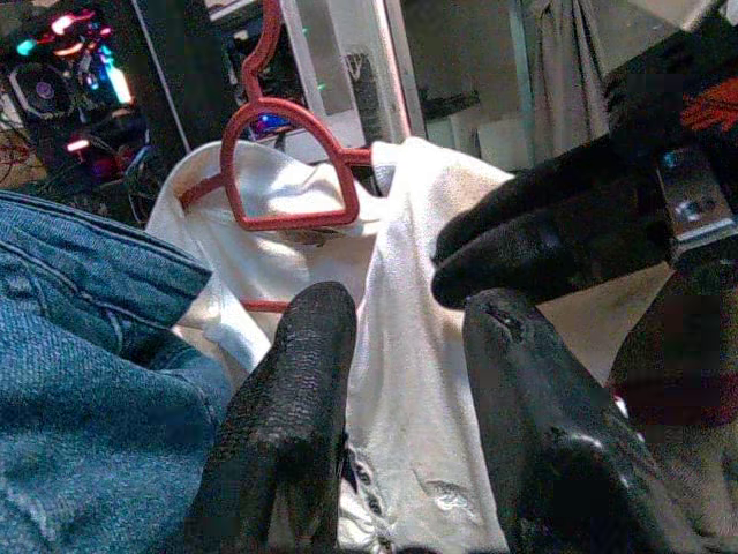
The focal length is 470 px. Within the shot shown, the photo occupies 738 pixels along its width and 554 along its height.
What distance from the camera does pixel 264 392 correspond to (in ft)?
0.209

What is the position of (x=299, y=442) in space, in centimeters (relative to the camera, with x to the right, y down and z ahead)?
(-0.9, 2.1, 5.8)

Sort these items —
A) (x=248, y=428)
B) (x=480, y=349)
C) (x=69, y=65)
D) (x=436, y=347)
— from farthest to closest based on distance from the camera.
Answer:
(x=69, y=65), (x=436, y=347), (x=480, y=349), (x=248, y=428)

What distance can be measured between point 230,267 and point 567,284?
24.0cm

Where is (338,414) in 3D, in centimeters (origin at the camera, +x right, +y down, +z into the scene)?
(-0.5, 1.9, 6.5)

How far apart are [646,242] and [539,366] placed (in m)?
0.082

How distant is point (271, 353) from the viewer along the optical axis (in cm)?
7.2

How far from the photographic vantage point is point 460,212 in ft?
0.625

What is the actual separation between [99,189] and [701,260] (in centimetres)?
105.9

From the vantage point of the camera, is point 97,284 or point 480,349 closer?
point 480,349

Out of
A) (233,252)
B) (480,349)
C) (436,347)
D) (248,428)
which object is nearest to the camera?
(248,428)

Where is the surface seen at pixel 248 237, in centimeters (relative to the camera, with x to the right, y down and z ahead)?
(-8.3, -2.5, 31.5)

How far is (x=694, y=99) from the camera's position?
118 millimetres

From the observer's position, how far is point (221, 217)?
1.038ft

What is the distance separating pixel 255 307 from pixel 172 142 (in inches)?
27.18

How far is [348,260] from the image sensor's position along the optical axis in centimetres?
28.6

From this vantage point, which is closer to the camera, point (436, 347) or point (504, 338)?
point (504, 338)

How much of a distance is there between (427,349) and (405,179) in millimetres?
74

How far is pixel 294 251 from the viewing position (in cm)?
31.0

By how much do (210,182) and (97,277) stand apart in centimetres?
12.6

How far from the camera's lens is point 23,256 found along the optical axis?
0.170 meters

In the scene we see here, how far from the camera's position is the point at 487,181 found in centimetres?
19.6

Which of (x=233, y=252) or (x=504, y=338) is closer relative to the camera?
(x=504, y=338)
